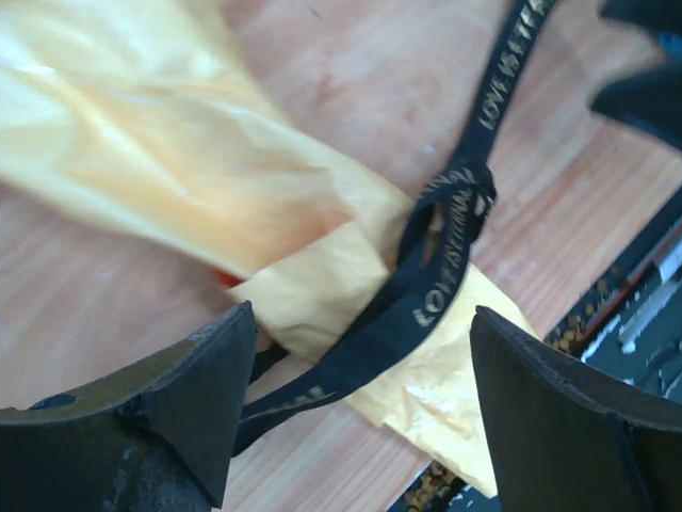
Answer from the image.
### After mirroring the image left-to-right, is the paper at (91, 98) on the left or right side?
right

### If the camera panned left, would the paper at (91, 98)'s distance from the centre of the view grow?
no

